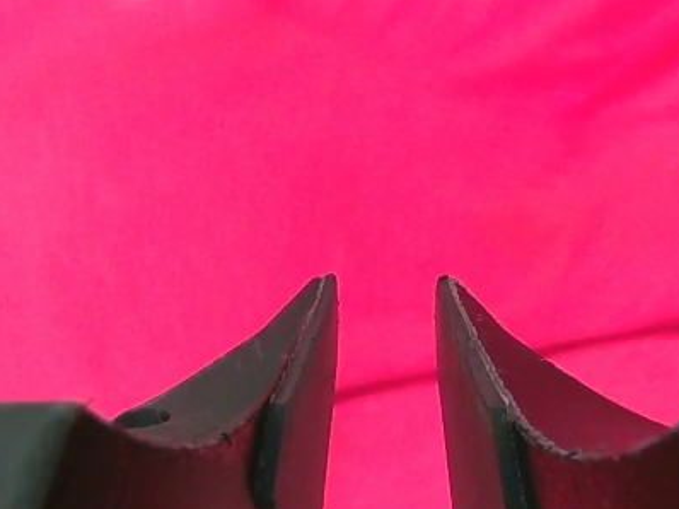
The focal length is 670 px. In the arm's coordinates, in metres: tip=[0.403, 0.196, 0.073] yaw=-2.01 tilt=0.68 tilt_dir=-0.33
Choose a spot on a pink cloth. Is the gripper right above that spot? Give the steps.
Pink cloth: at (572, 53)
Spot straight below the gripper: (403, 237)
Gap right in the picture ~ 0.047 m
Gap up in the picture ~ 0.054 m
Picture right, in the arm's axes = (cos(yaw), sin(yaw)) = (cos(-2.01), sin(-2.01)) = (-0.425, -0.905)
Picture up, in the arm's axes = (-sin(yaw), cos(yaw)) = (0.905, -0.425)
Move = gap right * picture right + gap up * picture up = 0.047 * (-0.425, -0.905) + 0.054 * (0.905, -0.425) = (0.029, -0.065) m
New position = tip + move = (0.403, 0.196) + (0.029, -0.065) = (0.432, 0.131) m
Length of the move = sqrt(0.029**2 + (-0.065)**2) = 0.071 m
Lined up (within 0.02 m)? 0.071 >= 0.02, so no
